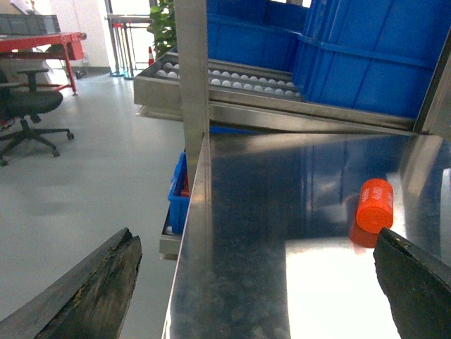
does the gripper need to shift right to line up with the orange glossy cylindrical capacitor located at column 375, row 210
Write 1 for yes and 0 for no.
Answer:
1
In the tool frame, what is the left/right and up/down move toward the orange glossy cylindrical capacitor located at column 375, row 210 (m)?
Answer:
0.196 m to the right and 0.172 m down
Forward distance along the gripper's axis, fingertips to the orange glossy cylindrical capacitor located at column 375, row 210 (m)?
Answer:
0.239 m
